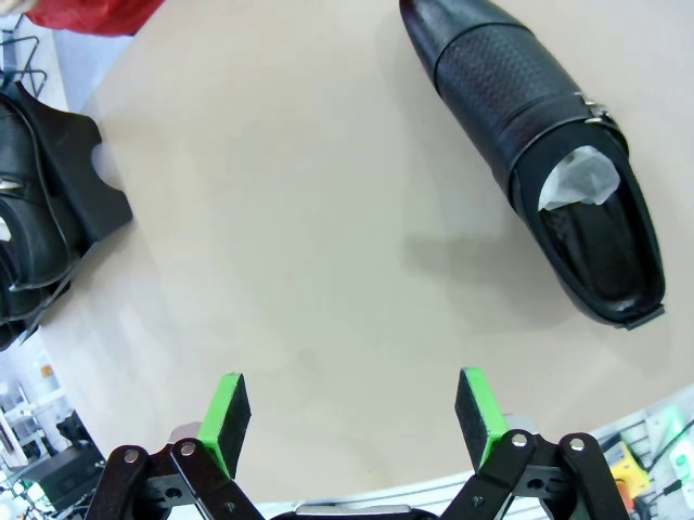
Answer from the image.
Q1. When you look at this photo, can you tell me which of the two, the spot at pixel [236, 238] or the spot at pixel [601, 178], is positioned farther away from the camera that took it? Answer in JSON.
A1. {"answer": "spot at pixel [236, 238]"}

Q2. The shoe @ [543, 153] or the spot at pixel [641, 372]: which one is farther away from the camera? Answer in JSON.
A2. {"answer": "spot at pixel [641, 372]"}

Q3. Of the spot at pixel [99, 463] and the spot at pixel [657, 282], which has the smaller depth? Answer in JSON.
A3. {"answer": "spot at pixel [657, 282]"}

